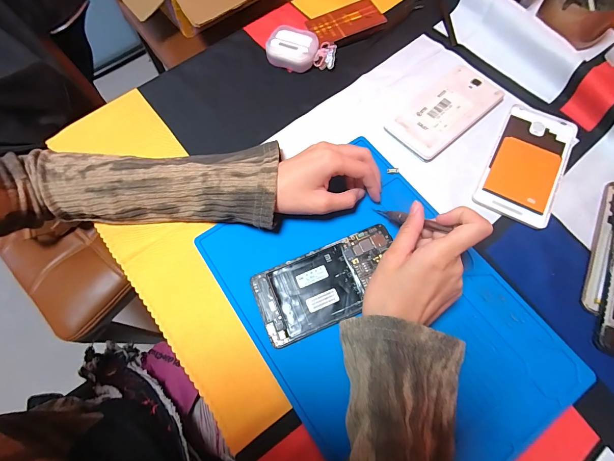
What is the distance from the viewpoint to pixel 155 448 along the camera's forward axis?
34.2cm

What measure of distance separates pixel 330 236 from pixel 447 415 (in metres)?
0.18

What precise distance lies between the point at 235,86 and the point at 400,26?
25.1 cm

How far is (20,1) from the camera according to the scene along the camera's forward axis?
0.60m

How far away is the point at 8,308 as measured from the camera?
122.8 centimetres

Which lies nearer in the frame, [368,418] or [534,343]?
[368,418]

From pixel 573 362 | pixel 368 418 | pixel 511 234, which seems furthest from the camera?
pixel 511 234

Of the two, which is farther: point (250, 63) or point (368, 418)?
point (250, 63)

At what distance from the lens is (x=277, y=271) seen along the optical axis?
309 mm

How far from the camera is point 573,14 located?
0.39m

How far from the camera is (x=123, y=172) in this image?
11.99 inches

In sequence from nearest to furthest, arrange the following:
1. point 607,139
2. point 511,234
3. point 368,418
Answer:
point 368,418 < point 511,234 < point 607,139

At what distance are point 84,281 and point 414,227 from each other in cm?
68.1

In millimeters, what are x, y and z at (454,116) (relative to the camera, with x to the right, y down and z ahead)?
(175, -136, 371)

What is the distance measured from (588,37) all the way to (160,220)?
0.58 meters

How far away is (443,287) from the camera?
24.2cm

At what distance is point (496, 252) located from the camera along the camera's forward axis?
316 millimetres

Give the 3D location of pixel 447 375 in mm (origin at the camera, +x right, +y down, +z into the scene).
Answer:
(115, 119, 256)

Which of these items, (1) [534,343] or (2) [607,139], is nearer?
(1) [534,343]

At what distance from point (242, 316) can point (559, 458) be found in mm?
288

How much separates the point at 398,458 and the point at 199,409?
1.004 ft

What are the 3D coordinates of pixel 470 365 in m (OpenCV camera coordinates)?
(0.147, 0.121, 0.281)

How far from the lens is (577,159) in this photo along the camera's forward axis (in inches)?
14.00
